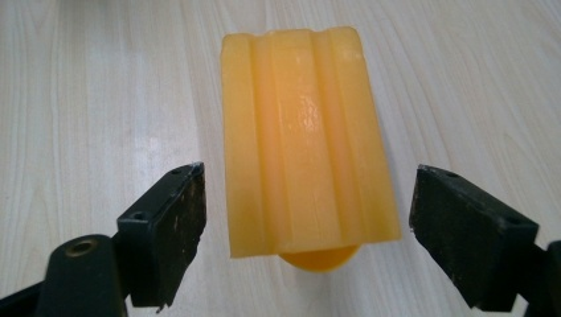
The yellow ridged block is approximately 70 millimetres in width.
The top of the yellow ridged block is 89 millimetres above the table.
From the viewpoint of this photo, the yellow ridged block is 121 millimetres away.
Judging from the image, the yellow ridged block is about 117 millimetres long.
